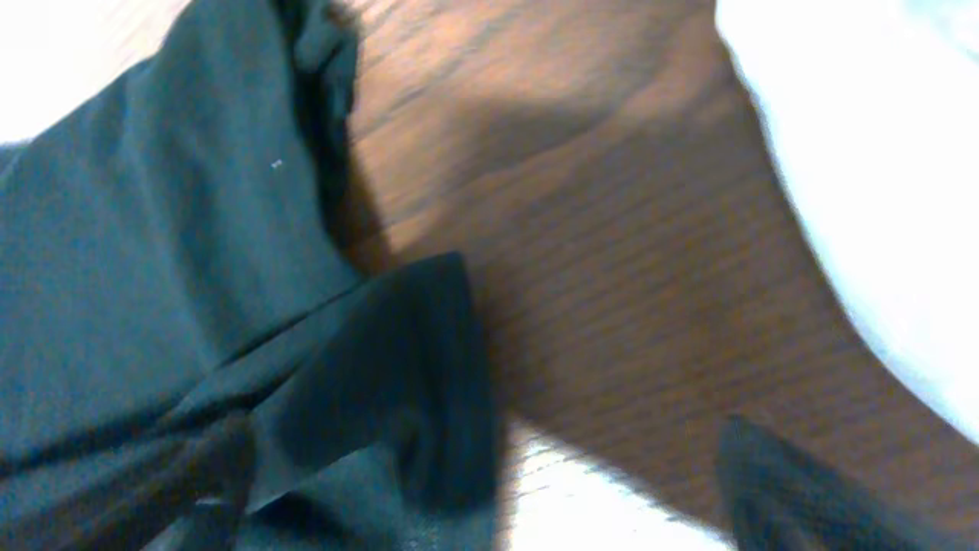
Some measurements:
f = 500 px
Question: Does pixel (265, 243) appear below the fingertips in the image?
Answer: No.

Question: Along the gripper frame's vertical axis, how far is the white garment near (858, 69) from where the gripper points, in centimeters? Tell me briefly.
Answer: Go 6.8 centimeters up.

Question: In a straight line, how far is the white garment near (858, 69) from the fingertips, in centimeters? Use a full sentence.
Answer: The gap from the gripper tips to the white garment near (858, 69) is around 10.1 centimeters.

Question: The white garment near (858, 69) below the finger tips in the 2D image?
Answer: No.

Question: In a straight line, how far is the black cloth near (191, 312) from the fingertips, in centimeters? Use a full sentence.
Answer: The gap from the gripper tips to the black cloth near (191, 312) is around 10.8 centimeters.

